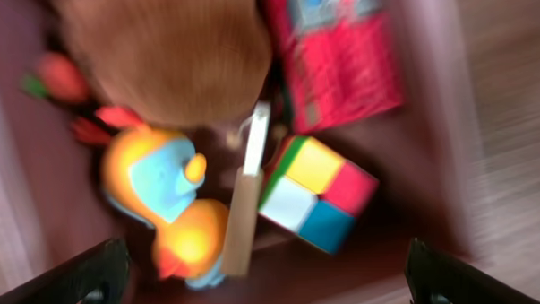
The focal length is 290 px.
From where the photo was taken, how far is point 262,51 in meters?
0.142

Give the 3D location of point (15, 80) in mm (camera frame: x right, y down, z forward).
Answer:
(-114, -32, 127)

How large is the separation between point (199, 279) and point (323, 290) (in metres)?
0.068

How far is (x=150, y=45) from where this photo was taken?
0.114 metres

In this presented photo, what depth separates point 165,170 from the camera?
0.491 ft

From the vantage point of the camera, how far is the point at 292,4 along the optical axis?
13.6 cm

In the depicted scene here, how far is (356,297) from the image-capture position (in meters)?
0.133

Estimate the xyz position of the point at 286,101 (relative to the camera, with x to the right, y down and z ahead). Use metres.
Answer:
(0.009, -0.029, 0.168)

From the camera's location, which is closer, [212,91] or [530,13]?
[212,91]

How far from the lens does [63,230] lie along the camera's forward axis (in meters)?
0.134

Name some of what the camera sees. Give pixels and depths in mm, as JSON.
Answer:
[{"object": "tan tag", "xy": [244, 212], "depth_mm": 158}, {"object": "duck toy", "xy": [156, 189], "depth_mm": 149}, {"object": "brown plush", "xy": [159, 50], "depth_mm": 116}, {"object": "red pack", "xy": [339, 54], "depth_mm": 138}, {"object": "cube", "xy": [317, 193], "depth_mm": 160}]

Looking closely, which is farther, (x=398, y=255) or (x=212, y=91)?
(x=398, y=255)

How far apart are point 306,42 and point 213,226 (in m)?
0.107

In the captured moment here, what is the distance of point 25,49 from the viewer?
0.136 metres

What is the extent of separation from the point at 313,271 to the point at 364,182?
0.188 feet

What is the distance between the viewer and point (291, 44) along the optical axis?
14.2 centimetres

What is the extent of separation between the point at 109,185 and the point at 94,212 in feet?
0.078

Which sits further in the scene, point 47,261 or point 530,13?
point 530,13
